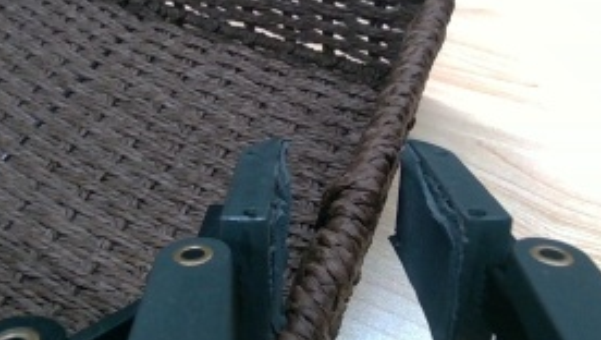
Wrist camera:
depth of the spot at (434, 264): 84 millimeters.
the spot at (166, 312) depth estimate: 60 millimeters.
camera depth of the spot at (329, 94): 257 millimeters.
depth order the spot at (377, 332) vs the spot at (552, 29) - farther: The spot at (552, 29).
sensor-to-spot at (203, 175) distance: 231 millimeters.
